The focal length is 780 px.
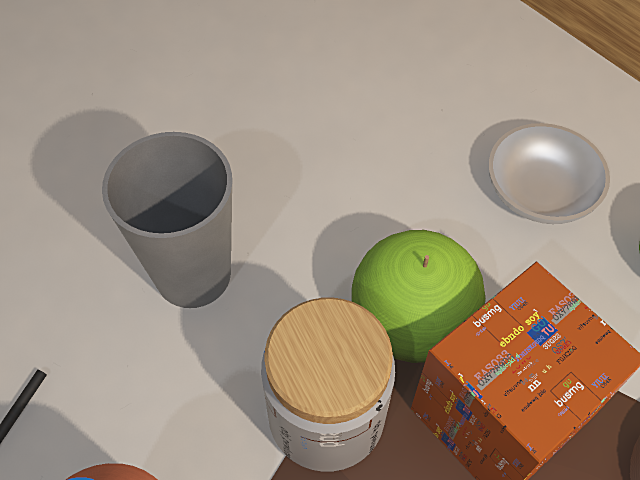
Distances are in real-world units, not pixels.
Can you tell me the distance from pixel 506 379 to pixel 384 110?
27.7 centimetres

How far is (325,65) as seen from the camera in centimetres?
63.5

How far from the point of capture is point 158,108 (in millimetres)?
611

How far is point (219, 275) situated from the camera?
0.498 metres

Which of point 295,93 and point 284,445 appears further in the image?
point 295,93

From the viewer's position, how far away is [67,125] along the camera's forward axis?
602 mm

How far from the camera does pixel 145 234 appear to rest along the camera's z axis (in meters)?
0.425

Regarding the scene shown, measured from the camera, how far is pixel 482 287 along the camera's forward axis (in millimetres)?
466

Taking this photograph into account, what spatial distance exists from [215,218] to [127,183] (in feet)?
0.228

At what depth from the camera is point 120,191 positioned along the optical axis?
0.461 metres

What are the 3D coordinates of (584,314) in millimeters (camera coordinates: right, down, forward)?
(140, 39, 416)

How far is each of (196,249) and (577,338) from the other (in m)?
0.213

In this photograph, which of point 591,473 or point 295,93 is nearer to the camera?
point 591,473

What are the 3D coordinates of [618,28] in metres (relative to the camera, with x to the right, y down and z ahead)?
(0.297, -0.210, 0.781)

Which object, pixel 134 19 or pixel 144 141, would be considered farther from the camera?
pixel 134 19

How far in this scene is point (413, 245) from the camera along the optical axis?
0.460 metres

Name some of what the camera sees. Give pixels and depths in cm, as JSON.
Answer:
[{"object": "cup", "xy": [171, 201], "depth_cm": 50.5}, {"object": "bowl", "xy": [548, 173], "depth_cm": 57.5}]

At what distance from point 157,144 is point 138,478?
0.654 feet
